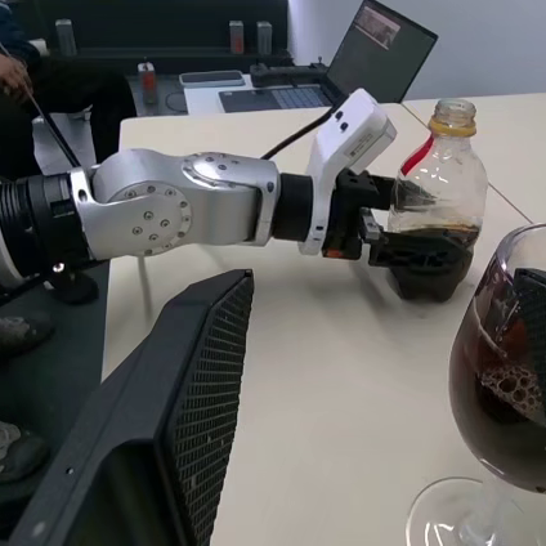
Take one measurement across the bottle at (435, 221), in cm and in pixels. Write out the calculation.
Actual size: about 15.5 cm
Edges: (424, 297), (454, 99)
Size in the image = sqrt((454 - 424)^2 + (297 - 99)^2) = 200 px
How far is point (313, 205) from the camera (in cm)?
34.6
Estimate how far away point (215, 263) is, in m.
0.428
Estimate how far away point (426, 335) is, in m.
0.381
